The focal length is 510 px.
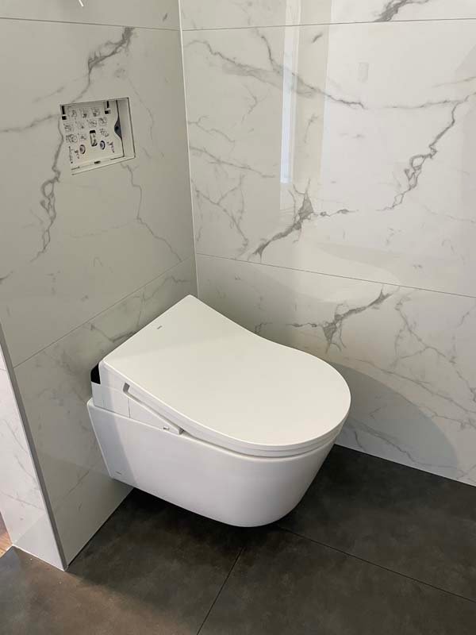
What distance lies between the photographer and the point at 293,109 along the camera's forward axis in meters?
1.29

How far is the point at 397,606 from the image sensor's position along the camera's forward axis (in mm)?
1178

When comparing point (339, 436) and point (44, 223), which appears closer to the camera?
point (44, 223)

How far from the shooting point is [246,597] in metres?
1.20

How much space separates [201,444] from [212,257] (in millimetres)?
662

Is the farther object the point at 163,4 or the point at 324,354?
the point at 324,354

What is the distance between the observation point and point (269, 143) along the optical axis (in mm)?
1349

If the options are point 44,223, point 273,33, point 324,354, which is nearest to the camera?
point 44,223

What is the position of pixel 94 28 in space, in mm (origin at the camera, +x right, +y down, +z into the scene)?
(-301, -609, 1069)

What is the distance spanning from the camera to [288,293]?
152 cm

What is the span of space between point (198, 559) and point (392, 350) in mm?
762

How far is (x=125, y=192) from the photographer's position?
125cm

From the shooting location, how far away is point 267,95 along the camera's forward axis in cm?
130

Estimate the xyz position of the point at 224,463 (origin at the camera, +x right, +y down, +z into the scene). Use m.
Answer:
(-0.03, 0.32, 1.10)

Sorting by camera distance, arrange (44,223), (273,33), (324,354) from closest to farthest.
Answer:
(44,223) < (273,33) < (324,354)

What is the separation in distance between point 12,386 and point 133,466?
409 millimetres

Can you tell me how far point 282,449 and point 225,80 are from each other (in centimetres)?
95

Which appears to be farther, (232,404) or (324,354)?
(324,354)

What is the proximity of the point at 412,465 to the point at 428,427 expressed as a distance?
16cm

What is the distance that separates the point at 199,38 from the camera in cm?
133

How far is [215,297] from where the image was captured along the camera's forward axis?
1.64 metres

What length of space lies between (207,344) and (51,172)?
0.56m

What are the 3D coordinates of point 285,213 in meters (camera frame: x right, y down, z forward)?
(0.13, -0.29, 1.41)
